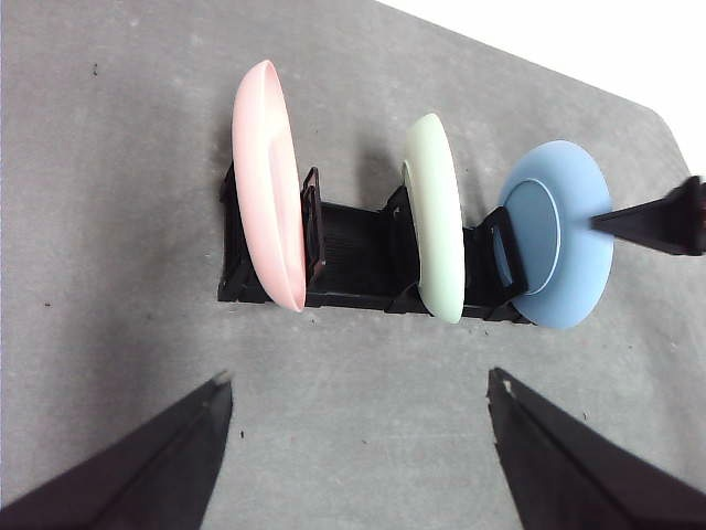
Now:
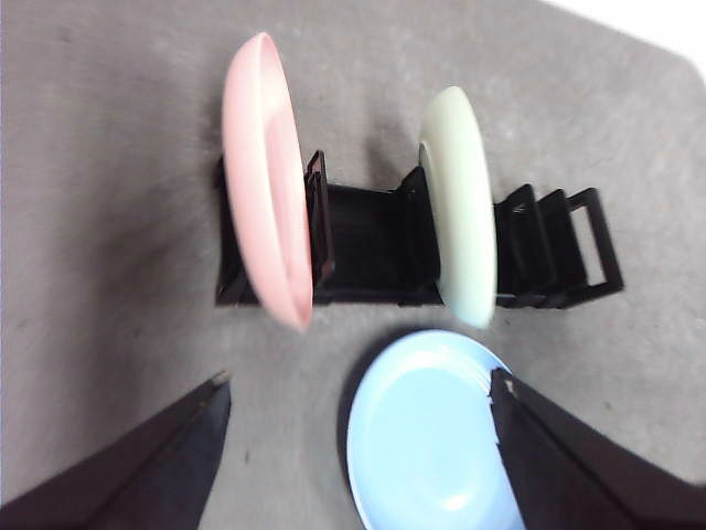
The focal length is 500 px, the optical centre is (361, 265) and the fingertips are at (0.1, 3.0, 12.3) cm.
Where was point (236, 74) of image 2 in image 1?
[243, 93]
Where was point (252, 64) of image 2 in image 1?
[257, 85]
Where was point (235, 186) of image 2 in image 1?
[242, 187]
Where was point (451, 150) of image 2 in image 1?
[428, 167]
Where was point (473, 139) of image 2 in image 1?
[446, 156]
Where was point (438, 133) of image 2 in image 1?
[417, 152]
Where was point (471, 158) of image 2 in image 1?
[445, 173]
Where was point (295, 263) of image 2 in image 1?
[290, 259]
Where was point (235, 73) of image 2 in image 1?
[242, 92]
